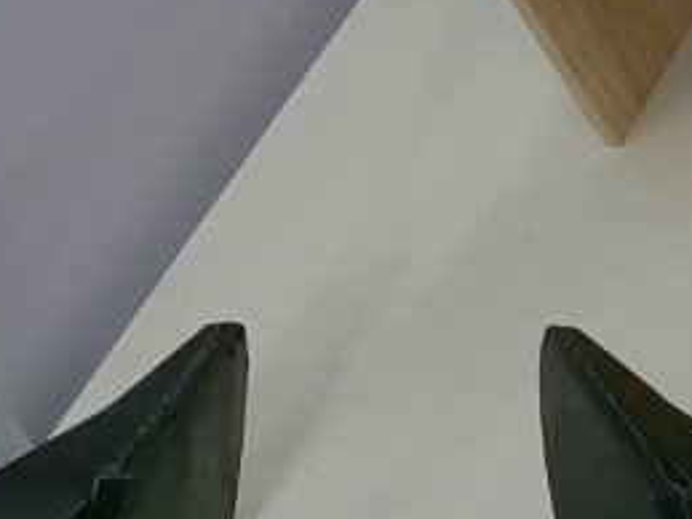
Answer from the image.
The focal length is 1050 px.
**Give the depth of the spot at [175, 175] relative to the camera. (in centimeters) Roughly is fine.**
I'd estimate 104 centimeters.

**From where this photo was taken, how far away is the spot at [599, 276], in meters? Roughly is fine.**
Roughly 0.69 meters.

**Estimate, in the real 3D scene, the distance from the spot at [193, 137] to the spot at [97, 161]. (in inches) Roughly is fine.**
Around 4 inches, point to point.

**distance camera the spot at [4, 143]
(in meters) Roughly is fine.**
The spot at [4, 143] sits about 0.93 meters away.

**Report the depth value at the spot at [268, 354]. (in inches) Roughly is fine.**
The spot at [268, 354] sits about 33 inches away.

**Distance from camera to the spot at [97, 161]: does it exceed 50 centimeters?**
yes

